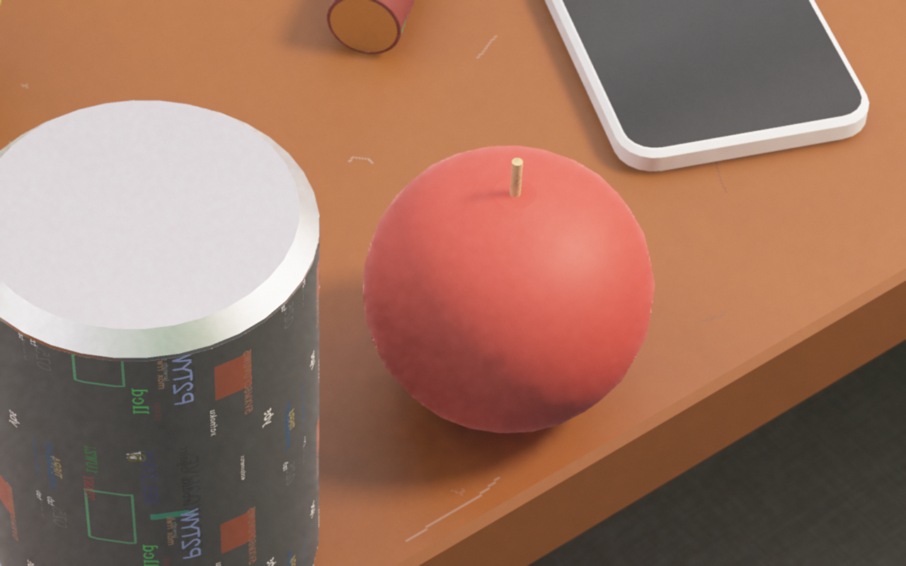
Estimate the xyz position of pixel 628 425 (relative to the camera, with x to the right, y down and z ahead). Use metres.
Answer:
(0.043, 0.035, 0.686)

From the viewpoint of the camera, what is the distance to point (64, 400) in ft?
1.858

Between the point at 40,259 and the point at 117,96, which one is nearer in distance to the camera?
the point at 40,259

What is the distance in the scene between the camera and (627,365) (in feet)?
2.172

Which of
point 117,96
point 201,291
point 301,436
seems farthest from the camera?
point 117,96

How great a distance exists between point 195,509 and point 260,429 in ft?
0.075

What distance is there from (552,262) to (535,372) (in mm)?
26

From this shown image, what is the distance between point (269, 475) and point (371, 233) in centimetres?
14.1

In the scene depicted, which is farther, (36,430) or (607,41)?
(607,41)

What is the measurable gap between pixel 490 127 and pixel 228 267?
0.664 ft

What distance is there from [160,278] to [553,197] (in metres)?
0.120

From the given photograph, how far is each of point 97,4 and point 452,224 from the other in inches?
7.21

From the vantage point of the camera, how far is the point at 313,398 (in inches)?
23.81

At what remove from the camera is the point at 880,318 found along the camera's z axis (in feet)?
2.396

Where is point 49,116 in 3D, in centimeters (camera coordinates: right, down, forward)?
(-10.8, -4.5, 75.4)

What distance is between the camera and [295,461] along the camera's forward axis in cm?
60.7

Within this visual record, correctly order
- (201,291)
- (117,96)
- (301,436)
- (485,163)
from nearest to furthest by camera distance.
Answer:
(201,291) < (301,436) < (485,163) < (117,96)

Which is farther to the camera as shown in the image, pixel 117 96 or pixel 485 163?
pixel 117 96

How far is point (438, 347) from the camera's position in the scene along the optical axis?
64.5 cm

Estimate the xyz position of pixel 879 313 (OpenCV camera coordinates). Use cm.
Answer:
(11.0, 0.8, 72.8)

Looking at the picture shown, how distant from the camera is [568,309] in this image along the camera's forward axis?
64.1cm

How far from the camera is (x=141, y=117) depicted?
23.42 inches

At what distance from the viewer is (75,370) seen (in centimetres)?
55.8
